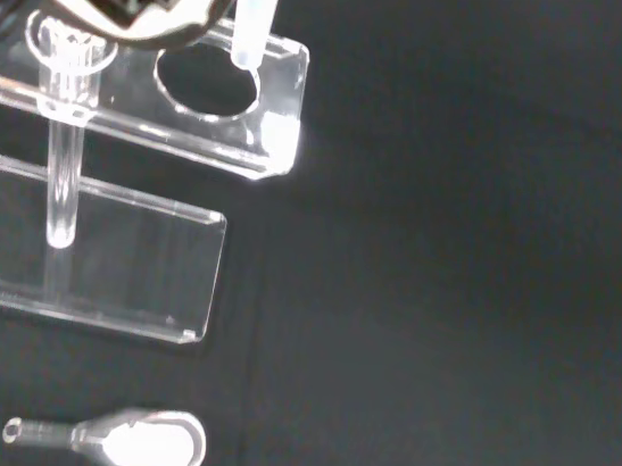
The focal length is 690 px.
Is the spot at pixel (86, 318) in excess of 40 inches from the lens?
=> No
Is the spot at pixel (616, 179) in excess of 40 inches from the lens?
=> No
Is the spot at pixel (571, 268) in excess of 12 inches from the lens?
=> Yes
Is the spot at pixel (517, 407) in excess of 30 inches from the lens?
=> No
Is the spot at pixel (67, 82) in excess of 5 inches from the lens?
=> Yes
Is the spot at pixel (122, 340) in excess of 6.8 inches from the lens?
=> Yes
